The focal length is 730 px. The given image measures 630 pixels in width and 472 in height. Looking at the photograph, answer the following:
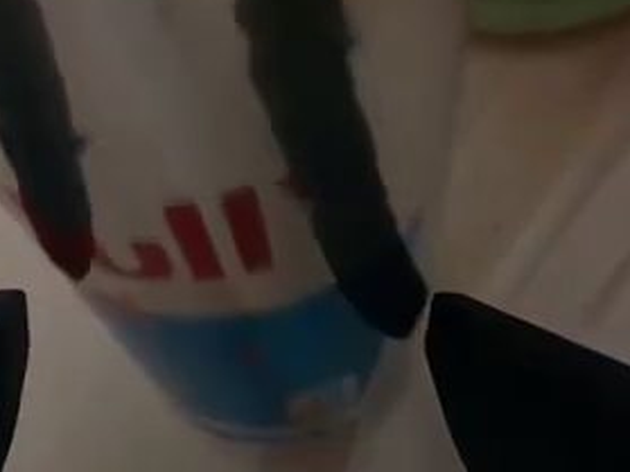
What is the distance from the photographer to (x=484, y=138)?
6.21 inches

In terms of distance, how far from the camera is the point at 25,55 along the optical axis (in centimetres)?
5.2

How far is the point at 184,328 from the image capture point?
89 millimetres

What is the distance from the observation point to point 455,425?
106 mm

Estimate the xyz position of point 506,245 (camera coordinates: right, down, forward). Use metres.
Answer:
(0.035, 0.001, 0.147)

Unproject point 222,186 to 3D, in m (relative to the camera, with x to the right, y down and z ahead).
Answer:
(-0.009, -0.005, 0.066)

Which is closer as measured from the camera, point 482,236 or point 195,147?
point 195,147

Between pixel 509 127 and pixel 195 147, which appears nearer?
pixel 195 147

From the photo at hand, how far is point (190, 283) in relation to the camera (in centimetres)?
7.9

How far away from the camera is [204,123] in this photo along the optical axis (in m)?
0.059

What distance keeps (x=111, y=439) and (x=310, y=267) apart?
0.238ft

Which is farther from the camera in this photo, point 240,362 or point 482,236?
point 482,236

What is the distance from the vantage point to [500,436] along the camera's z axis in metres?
0.095

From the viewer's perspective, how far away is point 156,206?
67mm

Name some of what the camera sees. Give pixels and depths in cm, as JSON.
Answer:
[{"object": "slim silver-blue can", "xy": [186, 175], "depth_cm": 6.4}]
